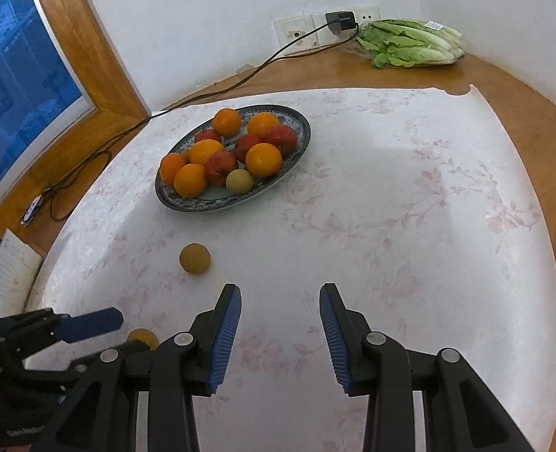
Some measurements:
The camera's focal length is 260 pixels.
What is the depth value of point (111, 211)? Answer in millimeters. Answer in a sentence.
Point (111, 211) lies at roughly 284 millimeters from the camera.

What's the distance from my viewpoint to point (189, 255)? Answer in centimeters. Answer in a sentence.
Point (189, 255) sits 18.5 centimeters from the camera.

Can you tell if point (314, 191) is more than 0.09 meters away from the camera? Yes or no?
yes

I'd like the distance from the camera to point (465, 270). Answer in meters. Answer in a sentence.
Point (465, 270) lies at roughly 0.134 meters from the camera.

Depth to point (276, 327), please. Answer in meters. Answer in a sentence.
Point (276, 327) sits 0.153 meters from the camera.

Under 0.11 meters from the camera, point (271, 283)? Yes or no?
no

